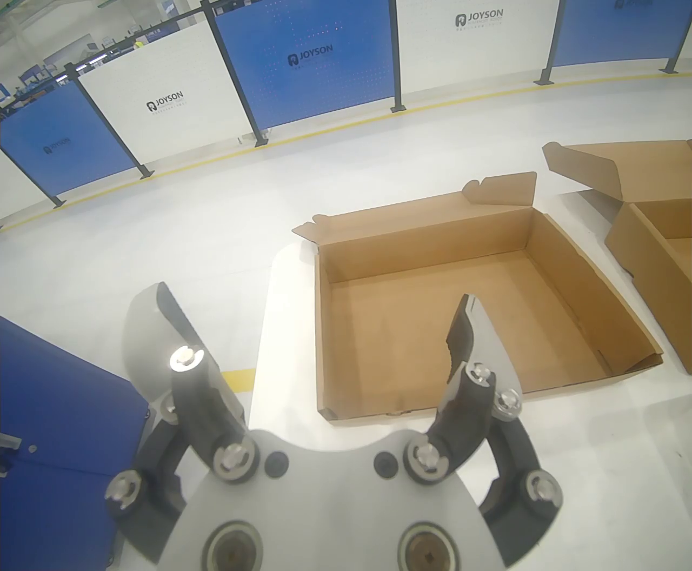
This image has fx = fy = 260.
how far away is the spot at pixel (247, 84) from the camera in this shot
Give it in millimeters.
2368
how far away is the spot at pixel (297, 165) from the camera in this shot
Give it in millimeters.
2303
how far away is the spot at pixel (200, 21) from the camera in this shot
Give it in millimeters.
1966
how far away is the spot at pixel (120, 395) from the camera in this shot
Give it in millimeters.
948
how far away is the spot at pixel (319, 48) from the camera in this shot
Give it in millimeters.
2186
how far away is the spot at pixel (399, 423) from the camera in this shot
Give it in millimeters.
278
